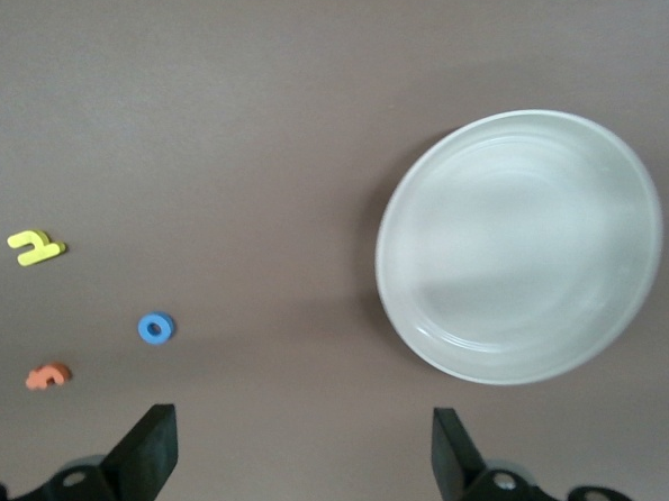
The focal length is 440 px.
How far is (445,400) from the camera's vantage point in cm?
35.6

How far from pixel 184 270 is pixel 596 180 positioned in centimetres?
30.6

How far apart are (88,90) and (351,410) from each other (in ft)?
1.018

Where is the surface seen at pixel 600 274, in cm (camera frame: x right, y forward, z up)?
(19.9, 32.2, -1.8)

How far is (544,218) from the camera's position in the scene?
0.316 meters

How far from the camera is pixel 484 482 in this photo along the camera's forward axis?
103mm

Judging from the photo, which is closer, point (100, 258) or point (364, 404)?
point (100, 258)

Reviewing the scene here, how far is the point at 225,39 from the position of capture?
0.956 ft

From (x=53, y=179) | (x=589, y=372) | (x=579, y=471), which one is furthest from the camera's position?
(x=579, y=471)

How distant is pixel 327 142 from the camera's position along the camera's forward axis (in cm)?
30.7

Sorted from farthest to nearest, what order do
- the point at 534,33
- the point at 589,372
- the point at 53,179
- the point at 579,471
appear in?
the point at 579,471
the point at 589,372
the point at 53,179
the point at 534,33

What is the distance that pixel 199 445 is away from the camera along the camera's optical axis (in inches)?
14.45

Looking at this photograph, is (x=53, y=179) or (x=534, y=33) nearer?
(x=534, y=33)

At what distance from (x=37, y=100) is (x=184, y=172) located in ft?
0.359

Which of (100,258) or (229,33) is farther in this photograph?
(100,258)

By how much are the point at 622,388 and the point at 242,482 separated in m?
0.333

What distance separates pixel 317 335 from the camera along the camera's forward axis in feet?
1.123

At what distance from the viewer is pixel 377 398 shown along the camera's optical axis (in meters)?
0.356

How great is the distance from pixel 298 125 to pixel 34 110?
0.603 feet

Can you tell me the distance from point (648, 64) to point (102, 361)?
45.8 centimetres

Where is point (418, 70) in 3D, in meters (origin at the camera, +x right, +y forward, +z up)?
(0.057, 0.296, 0.122)

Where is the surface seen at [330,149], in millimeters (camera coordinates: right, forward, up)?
(-3, 308, 71)

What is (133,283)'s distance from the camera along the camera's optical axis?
332 mm
